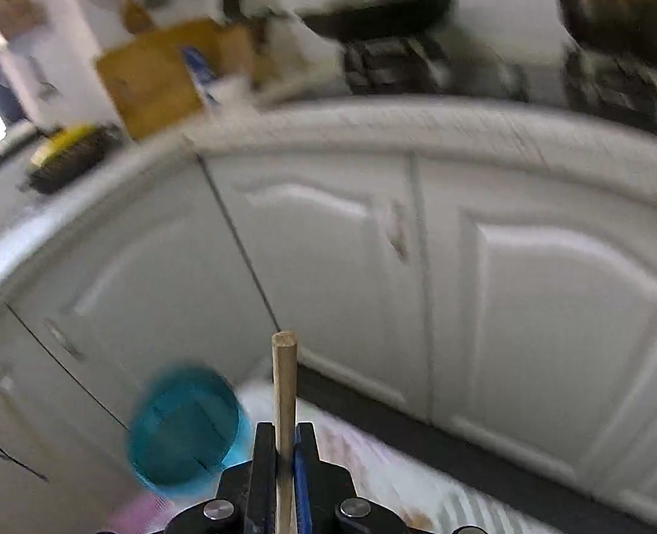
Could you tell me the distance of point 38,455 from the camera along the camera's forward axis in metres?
0.495

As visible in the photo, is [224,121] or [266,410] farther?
[224,121]

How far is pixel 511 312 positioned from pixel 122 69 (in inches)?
39.47

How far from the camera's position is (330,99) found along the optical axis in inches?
21.44

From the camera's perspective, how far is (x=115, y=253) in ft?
1.999

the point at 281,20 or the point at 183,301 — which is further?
the point at 281,20

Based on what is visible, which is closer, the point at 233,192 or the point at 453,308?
the point at 453,308

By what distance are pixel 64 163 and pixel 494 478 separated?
126.2 cm

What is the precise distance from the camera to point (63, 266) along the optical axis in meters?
0.526

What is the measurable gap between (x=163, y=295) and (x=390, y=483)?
58.5 centimetres

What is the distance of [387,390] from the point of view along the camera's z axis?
2.834ft

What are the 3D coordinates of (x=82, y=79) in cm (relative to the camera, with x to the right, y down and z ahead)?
(-70.3, -62.2, 86.4)

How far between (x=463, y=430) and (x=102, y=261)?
0.826m

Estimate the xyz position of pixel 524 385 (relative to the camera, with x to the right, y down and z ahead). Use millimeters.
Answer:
(345, 185, 560)

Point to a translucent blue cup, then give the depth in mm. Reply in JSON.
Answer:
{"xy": [184, 435], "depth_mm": 325}

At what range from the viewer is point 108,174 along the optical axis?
0.637m

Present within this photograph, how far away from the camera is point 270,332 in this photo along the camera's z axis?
1007 millimetres

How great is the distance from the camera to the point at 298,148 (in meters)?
0.559
